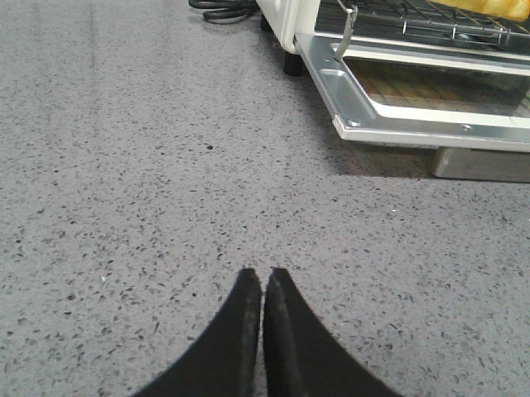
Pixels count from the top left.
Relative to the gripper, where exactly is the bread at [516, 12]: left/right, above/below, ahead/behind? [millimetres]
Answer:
213 millimetres right, 84 millimetres up, 270 millimetres forward.
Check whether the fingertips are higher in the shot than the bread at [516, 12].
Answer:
No.
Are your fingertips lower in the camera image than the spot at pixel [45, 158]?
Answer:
Yes.
